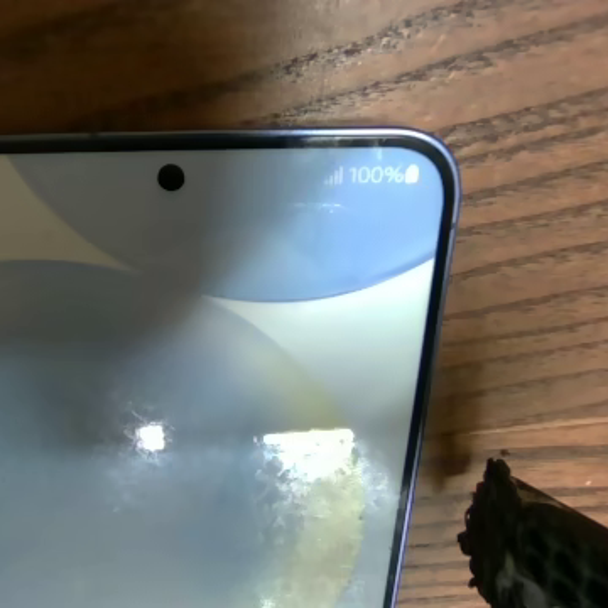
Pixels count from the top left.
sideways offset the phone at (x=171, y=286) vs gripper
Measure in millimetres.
left 7 mm
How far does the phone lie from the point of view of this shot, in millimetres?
76 mm
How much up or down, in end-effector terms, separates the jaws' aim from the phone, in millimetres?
up 41 mm
